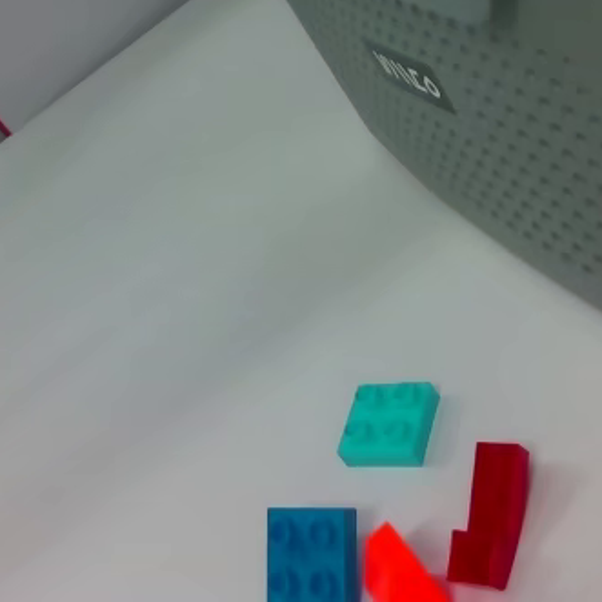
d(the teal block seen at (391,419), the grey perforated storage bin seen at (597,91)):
17.2 centimetres
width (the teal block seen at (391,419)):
3.2 centimetres
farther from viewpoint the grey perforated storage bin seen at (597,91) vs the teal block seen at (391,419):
the teal block
